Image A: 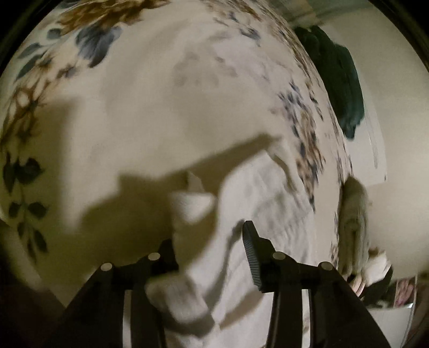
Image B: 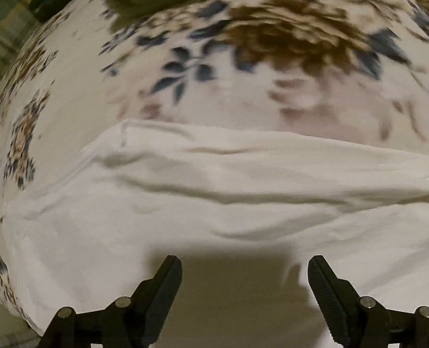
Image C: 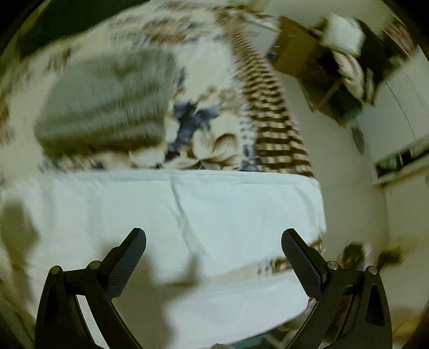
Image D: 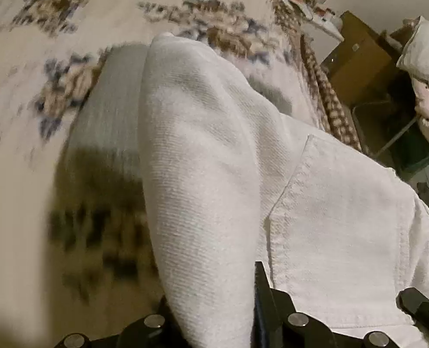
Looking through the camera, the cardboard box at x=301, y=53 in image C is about 99 centimetres away.
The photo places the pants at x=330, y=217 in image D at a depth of 17 centimetres.
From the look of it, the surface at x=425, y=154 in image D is 164 centimetres from the camera.
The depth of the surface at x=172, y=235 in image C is 19 centimetres.
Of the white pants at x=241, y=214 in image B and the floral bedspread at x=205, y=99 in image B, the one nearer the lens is the white pants.
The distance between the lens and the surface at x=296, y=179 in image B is 12 centimetres.
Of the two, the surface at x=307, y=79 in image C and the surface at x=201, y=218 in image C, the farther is the surface at x=307, y=79 in image C.
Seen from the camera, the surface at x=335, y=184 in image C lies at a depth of 97 centimetres.
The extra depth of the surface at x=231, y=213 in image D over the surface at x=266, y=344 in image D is 3 centimetres.
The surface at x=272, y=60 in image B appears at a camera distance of 17 centimetres.
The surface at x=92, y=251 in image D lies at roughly 28 centimetres from the camera.
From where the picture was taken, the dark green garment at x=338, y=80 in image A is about 68 centimetres away.
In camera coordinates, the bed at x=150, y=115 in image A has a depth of 12 centimetres.
